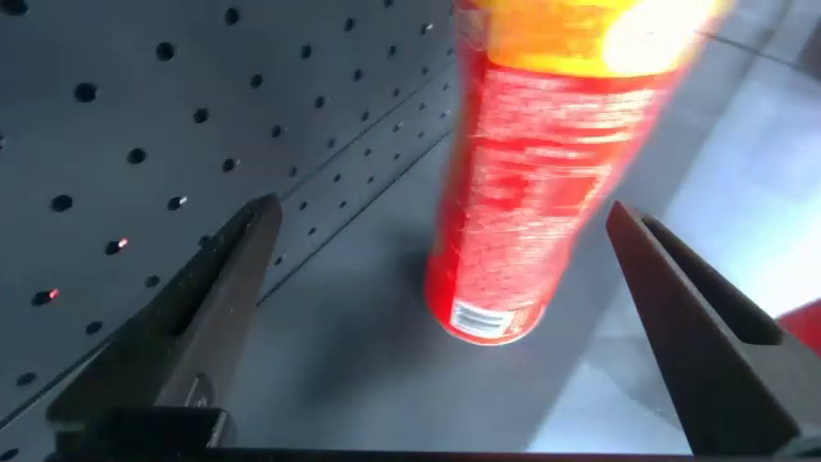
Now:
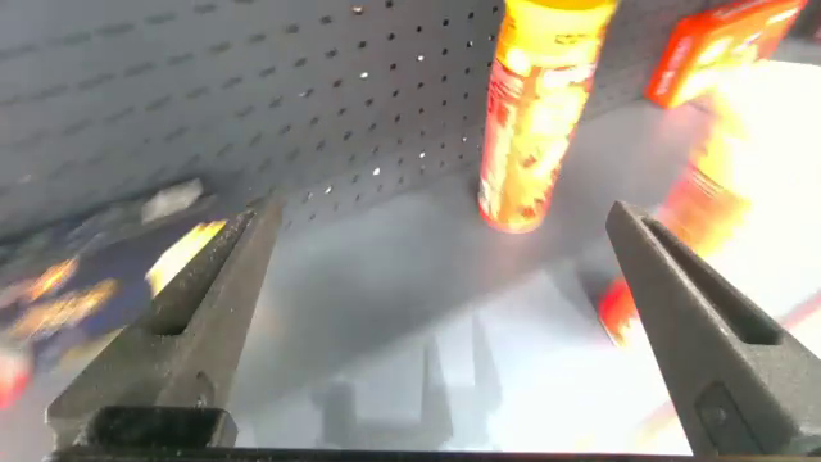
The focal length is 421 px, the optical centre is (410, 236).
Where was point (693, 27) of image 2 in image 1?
out of view
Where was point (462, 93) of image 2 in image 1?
[356, 50]
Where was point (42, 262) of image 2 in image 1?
out of view
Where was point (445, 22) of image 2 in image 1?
out of view
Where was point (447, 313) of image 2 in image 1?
out of view
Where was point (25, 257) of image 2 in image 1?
out of view
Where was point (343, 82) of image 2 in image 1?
out of view
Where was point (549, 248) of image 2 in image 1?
[591, 307]
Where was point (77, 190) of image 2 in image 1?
out of view
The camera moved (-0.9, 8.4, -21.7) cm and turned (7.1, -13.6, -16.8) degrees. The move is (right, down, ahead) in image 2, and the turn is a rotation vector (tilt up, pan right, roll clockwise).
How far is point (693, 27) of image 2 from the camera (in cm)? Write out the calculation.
In image 1: out of view, so can't triangulate
Depth ≈ 49.3 cm
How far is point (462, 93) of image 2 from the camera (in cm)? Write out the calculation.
In image 1: (356, 50)
Lens distortion: small
With the camera's turn undone = (356, 50) rotated by (-7.1, 13.6, 16.8) degrees = (502, 114)
Shift in x = 502 - 462 = 40 px
Pixels from centre = 502 - 410 = 92 px
Depth = (focal length · move right - pixels from centre · move ahead) / shift = (421 · (-0.9) - 92 · (-21.7)) / 40 = (-378.9 - (-1996.4)) / 40 = 1617.5 / 40 = 40.4 cm
